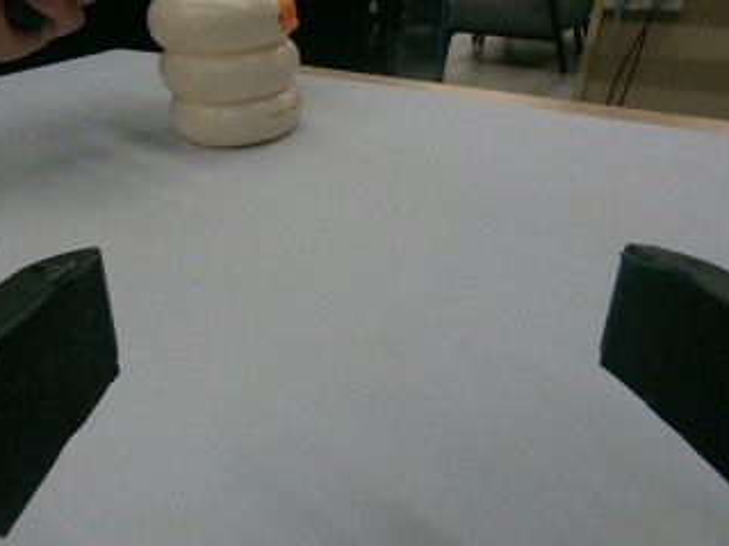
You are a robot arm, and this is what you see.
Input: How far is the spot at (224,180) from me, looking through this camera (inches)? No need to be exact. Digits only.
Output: 12
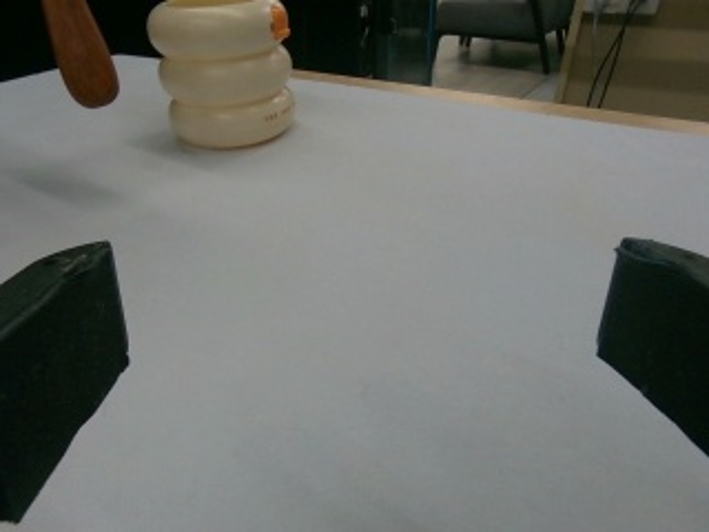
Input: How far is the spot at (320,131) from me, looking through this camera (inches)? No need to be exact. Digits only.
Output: 16
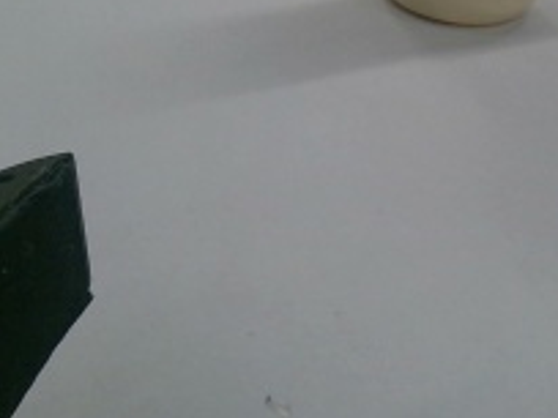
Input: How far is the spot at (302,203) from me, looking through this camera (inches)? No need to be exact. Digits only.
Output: 9
